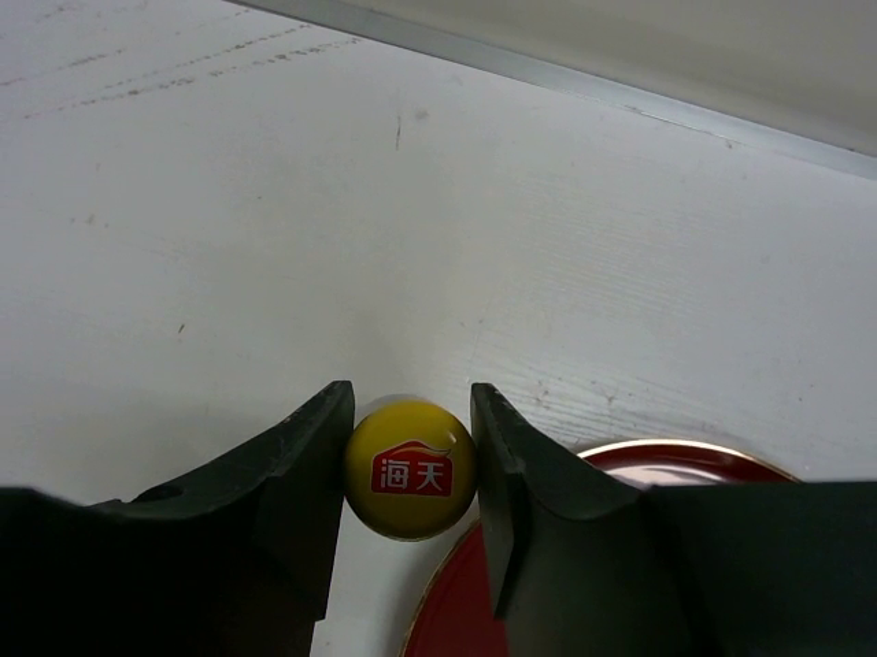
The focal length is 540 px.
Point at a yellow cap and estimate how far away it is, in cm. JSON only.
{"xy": [409, 455], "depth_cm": 12.1}
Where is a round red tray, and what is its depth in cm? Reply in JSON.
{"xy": [455, 623], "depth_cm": 29.3}
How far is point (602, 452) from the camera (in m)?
0.292
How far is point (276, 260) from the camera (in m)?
0.330
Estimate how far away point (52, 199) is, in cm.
32.9
